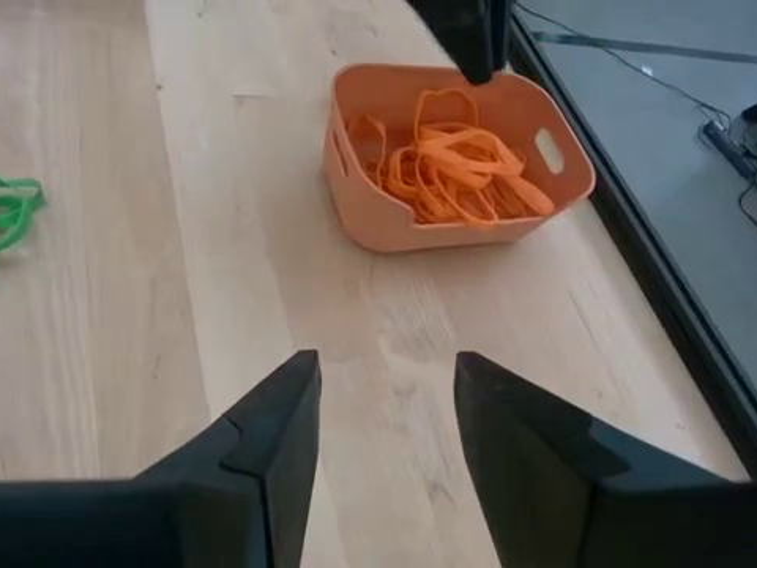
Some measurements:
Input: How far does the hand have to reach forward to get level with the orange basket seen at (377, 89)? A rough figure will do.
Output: 23 centimeters.
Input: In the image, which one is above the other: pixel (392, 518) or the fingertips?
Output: In the image, the fingertips are above pixel (392, 518).
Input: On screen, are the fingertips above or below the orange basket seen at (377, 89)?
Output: The fingertips appear below the orange basket seen at (377, 89) in the image.
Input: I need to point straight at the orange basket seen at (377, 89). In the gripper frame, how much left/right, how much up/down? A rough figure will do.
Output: Right by 1 centimeter / up by 6 centimeters.
